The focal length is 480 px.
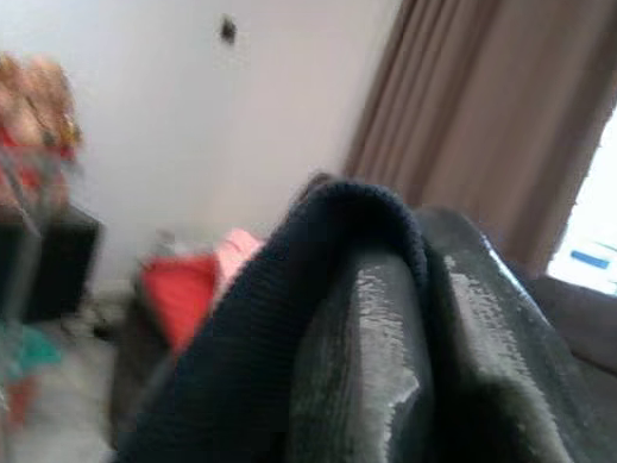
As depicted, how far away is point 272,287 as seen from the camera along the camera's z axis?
8.1 cm

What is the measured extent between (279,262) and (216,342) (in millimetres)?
17

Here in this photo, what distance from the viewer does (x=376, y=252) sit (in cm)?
7.4

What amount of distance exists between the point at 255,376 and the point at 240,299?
0.013 m

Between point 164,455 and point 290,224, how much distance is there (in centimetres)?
4.6

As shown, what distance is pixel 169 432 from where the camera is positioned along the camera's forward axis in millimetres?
85

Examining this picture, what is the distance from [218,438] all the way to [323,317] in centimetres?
3.3

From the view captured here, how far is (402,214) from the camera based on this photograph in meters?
0.077

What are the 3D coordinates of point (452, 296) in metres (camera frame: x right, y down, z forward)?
(0.019, 0.009, 0.063)

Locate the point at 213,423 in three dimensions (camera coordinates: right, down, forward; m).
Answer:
(-0.016, 0.033, 0.082)

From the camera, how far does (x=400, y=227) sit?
0.077m

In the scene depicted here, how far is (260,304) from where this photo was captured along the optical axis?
0.081m

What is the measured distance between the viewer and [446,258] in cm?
7.1

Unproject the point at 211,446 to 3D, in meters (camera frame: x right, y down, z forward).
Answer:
(-0.017, 0.037, 0.083)

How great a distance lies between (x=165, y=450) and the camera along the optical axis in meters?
0.084

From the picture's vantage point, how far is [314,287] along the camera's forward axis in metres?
0.081
